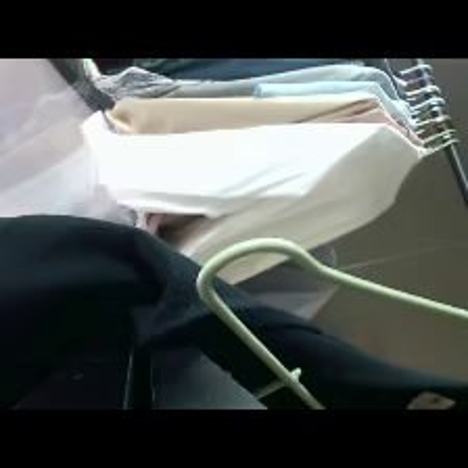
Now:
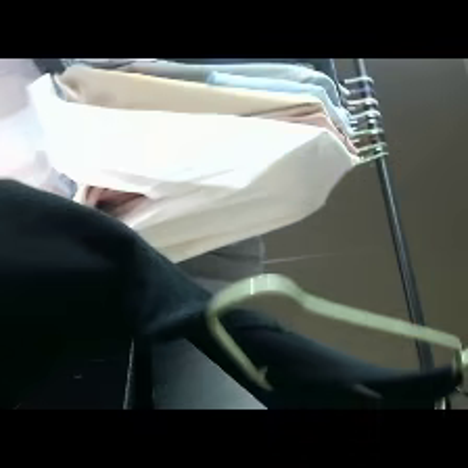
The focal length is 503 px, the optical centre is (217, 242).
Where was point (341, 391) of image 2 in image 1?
on the gripper
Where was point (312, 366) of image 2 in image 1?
on the gripper
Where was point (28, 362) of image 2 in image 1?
on the gripper
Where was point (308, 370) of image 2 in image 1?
on the gripper
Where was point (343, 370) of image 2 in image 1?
on the gripper
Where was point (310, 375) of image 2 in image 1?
on the gripper
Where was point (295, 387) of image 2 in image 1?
on the gripper
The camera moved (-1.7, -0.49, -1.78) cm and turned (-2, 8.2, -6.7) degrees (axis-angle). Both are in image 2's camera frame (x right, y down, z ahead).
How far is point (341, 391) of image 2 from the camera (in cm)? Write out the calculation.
Match in image 1: it moves with the camera, so can't triangulate
Depth by eye ≈ 10.7 cm
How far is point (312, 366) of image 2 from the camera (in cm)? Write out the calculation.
Match in image 1: it moves with the camera, so can't triangulate
Depth by eye ≈ 12.0 cm
